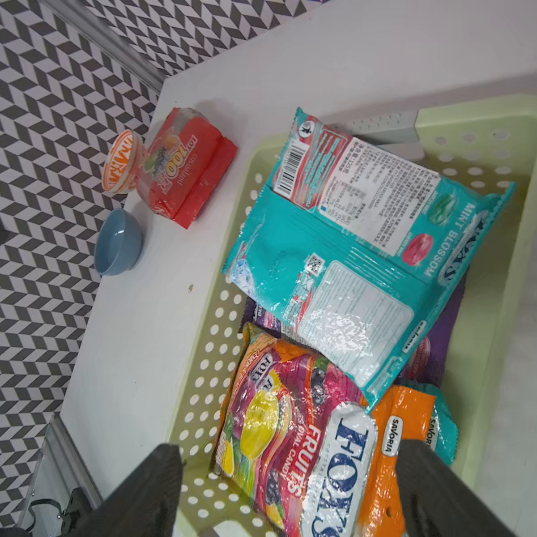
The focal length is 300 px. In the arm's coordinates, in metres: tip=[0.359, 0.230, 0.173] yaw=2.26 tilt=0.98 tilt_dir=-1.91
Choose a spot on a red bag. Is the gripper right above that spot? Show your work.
Red bag: pixel (189, 172)
Spot straight below the gripper: (397, 425)
Error right in the picture: about -0.235 m
Error up in the picture: about 0.281 m
Picture right, in the arm's axes = (cos(yaw), sin(yaw)) = (cos(2.26), sin(2.26)) = (-0.636, 0.772)
Picture up, in the arm's axes = (-sin(yaw), cos(yaw)) = (-0.772, -0.636)
Move = error right * picture right + error up * picture up = -0.235 * (-0.636, 0.772) + 0.281 * (-0.772, -0.636) = (-0.067, -0.360) m
Target = tip + move = (0.359, 0.230) + (-0.067, -0.360) = (0.292, -0.130) m
Length of the move = sqrt((-0.067)^2 + (-0.360)^2) = 0.366 m
Lined up (within 0.02 m)? 0.366 >= 0.02, so no
